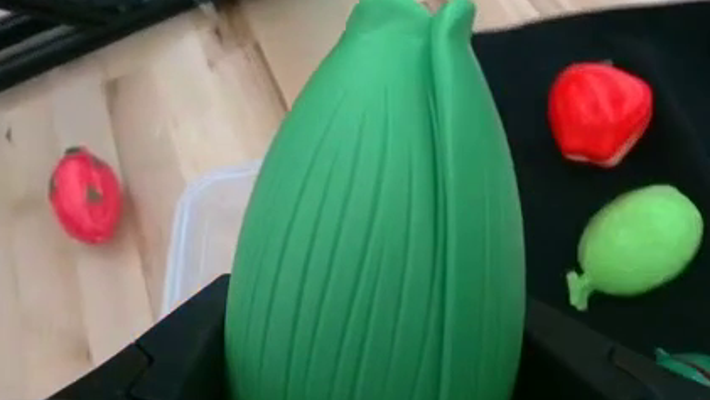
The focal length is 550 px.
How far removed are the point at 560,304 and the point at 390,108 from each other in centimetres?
27.4

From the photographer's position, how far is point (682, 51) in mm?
380

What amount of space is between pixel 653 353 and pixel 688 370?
0.089 feet

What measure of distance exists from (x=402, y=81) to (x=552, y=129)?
0.30 m

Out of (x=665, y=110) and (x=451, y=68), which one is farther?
(x=665, y=110)

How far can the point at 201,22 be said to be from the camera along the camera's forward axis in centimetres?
47.5

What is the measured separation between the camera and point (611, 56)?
387mm

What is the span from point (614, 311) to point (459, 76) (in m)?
0.28

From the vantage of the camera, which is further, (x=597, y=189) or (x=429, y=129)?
(x=597, y=189)

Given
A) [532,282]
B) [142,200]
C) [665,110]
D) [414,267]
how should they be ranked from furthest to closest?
[142,200] > [665,110] > [532,282] > [414,267]

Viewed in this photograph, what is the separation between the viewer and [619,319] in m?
0.31

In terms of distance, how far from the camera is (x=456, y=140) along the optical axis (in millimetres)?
75

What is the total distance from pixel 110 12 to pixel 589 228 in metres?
0.41

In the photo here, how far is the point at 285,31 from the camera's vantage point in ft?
1.50

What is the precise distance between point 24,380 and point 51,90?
0.822 ft

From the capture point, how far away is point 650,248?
29.3 cm

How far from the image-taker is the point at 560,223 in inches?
13.39

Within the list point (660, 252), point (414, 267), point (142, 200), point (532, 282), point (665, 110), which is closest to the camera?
point (414, 267)

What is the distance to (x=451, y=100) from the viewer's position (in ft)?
0.25

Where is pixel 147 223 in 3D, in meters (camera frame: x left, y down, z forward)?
(0.149, 0.017, 0.384)

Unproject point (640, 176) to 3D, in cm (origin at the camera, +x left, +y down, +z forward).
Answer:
(-17.1, -1.4, 34.3)

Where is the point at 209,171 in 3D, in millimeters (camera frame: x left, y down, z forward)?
(107, -21, 398)
